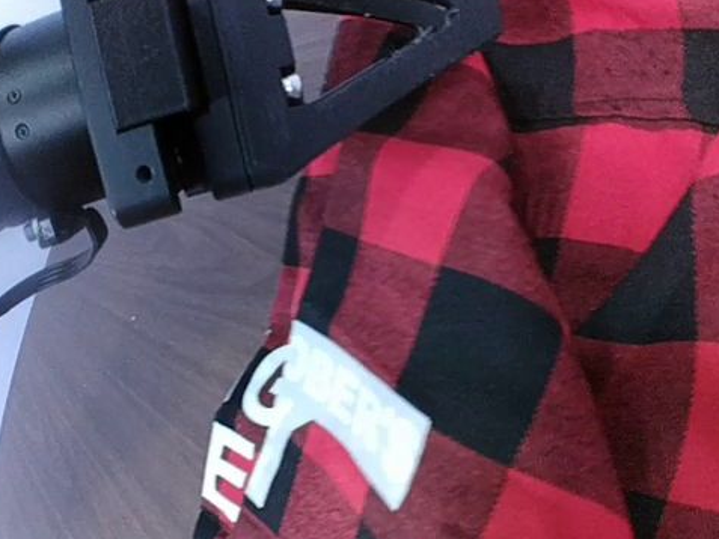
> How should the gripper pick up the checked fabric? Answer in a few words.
Pinch a raised fold gently
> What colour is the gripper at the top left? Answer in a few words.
Black
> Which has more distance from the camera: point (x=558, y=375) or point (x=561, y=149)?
point (x=561, y=149)
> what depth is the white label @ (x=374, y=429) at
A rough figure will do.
0.14 m
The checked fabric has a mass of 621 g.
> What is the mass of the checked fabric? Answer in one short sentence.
The checked fabric has a mass of 621 g.
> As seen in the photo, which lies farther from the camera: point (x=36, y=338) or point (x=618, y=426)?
point (x=36, y=338)
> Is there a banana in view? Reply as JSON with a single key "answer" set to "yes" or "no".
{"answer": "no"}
